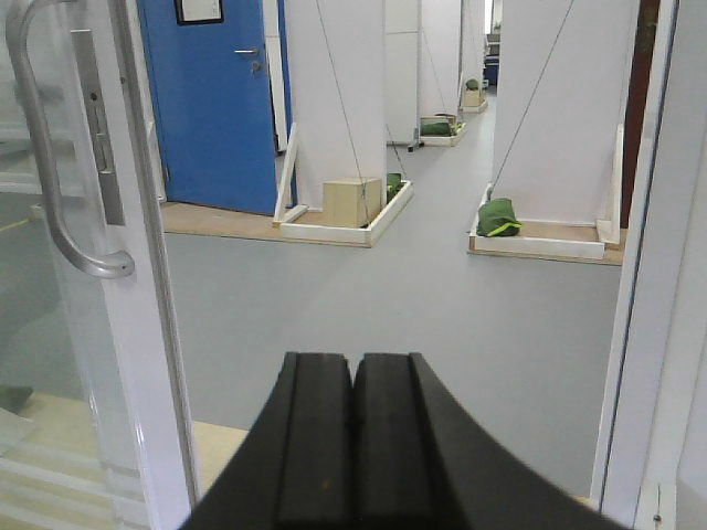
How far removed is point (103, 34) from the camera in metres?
0.572

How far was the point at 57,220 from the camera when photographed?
1.987ft

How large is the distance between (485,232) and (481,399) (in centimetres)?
123.8

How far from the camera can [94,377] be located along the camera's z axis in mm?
759

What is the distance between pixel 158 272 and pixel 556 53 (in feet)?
8.858

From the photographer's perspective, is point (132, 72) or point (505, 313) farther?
point (505, 313)

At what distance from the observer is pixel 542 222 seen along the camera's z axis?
3.124 m

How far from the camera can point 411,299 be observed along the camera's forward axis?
2.280 meters

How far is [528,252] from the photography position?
8.824 feet

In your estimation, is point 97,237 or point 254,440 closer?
point 254,440

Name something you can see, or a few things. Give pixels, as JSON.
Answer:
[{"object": "blue door", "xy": [215, 99]}]

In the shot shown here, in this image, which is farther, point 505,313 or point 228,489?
point 505,313

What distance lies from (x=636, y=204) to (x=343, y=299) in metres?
1.869

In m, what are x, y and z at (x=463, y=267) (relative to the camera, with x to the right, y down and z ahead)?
(0.534, 0.099, 2.577)

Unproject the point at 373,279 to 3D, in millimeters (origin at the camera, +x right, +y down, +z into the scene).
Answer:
(108, 151, 2482)

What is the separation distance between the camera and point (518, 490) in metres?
0.070

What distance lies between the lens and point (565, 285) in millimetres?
2367

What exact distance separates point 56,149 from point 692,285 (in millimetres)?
692
